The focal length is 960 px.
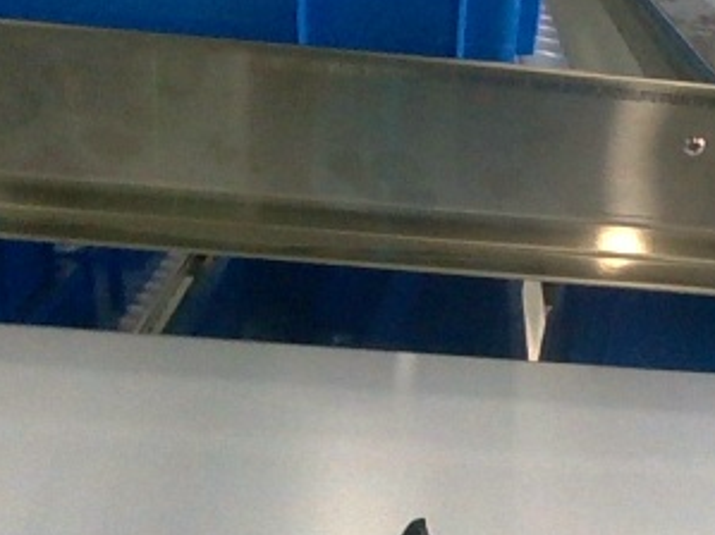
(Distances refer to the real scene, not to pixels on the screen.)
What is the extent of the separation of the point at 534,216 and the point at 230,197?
0.445ft

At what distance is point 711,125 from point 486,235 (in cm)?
11.0

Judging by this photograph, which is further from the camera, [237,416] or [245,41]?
[237,416]

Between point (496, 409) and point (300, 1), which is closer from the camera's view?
point (300, 1)

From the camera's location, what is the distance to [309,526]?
42.3 cm

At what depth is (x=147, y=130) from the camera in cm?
42.9

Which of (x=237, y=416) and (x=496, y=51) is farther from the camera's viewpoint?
(x=237, y=416)

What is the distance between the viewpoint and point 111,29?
0.41 meters

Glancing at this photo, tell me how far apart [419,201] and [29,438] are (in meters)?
0.21

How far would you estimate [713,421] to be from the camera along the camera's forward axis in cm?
48.5

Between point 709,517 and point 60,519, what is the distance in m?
0.29

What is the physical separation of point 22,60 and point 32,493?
186 millimetres

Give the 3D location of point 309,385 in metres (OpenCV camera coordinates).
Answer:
(-0.024, 0.062, 0.502)

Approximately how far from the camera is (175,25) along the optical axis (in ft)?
1.37

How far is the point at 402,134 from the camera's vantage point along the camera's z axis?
1.365 ft

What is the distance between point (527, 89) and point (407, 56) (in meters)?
0.05

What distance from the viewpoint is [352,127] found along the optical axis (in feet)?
1.37

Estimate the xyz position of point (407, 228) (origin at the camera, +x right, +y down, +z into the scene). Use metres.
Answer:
(0.024, -0.018, 0.439)

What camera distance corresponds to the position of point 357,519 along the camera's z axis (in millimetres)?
425

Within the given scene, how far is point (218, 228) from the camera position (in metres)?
0.45

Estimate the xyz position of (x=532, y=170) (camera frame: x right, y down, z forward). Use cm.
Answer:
(7.7, -4.3, 41.8)
